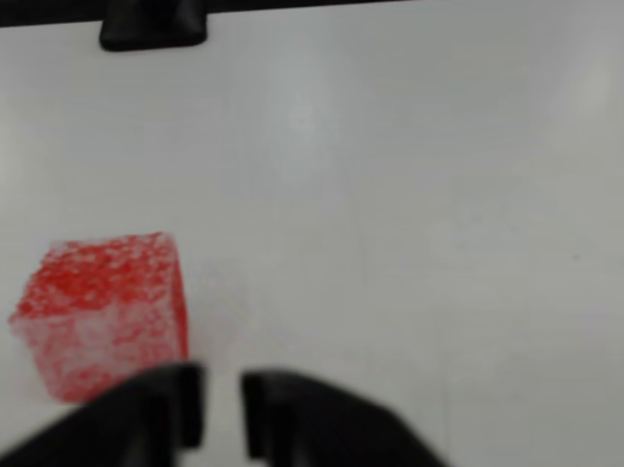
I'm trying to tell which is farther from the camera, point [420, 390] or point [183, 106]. point [183, 106]
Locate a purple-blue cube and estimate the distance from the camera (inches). No purple-blue cube visible.
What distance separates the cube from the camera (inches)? 7.0
